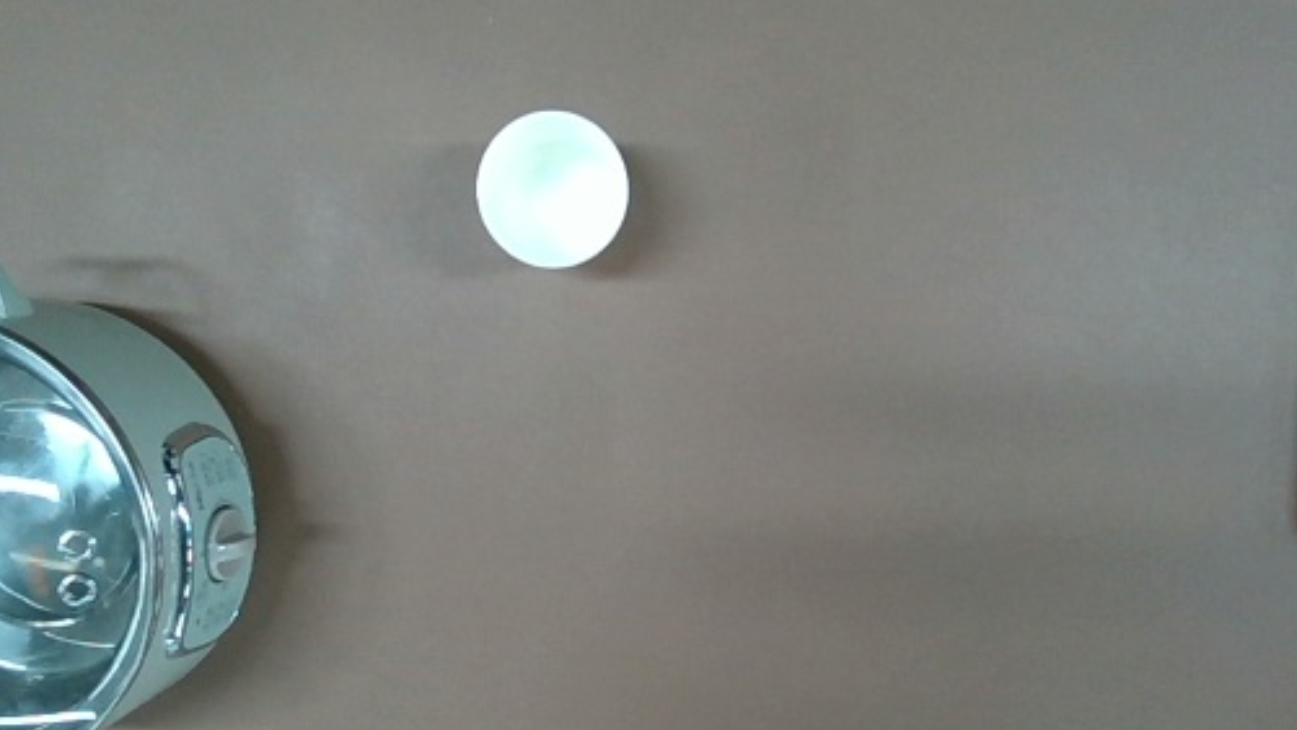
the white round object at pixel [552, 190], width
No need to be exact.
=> 8cm
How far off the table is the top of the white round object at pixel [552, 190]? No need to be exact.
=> 8cm
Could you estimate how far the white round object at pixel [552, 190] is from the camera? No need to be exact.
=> 52cm
